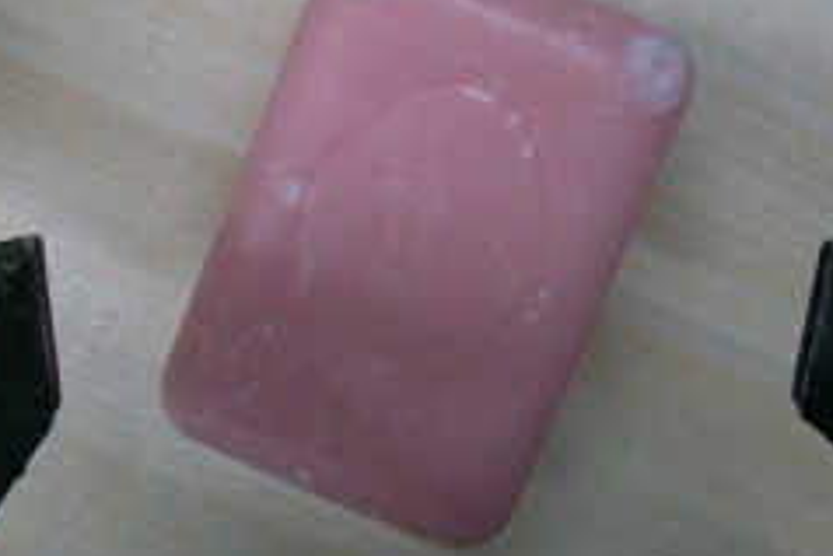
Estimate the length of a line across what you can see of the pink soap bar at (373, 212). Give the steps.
Real size: about 4.9 cm
Edge pixels: (251, 161), (596, 305)
Size in pixels = sqrt((596 - 251)^2 + (305 - 161)^2) = 374 px
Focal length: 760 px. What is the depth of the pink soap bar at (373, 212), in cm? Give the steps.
Depth = focal length * real size / size in pixels = 760 * 4.9 / 374 = 10.0 cm
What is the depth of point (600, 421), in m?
0.129
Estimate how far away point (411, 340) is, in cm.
10.0
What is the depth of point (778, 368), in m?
0.127
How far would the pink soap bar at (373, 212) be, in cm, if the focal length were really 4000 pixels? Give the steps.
Depth = focal length * real size / size in pixels = 4000 * 4.9 / 374 = 52.4 cm
